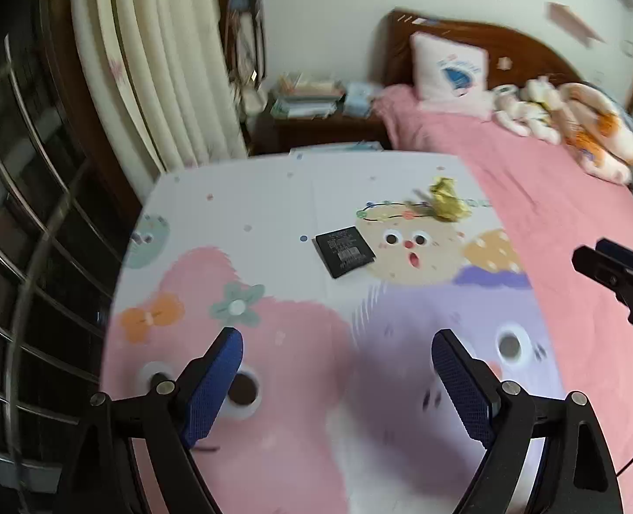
In this image, the depth of the cartoon-printed mat at column 246, row 199 is roughly 47.0 centimetres.
For the crumpled yellow paper ball at column 447, row 199 versus point column 549, row 207, closer to the camera is the crumpled yellow paper ball at column 447, row 199.
The camera is separated from point column 256, row 441 by 25.6 centimetres.
The flat black packet at column 345, row 251 has a depth from the camera of 39.0 centimetres.
Taking depth into account, the crumpled yellow paper ball at column 447, row 199 and point column 549, row 207 are 62.2 centimetres apart.
From where the picture was taken, point column 238, row 185 is about 49.3 centimetres away.
The 3D distance between the cartoon-printed mat at column 246, row 199 and the flat black packet at column 345, row 251 comes to 21.1 centimetres.
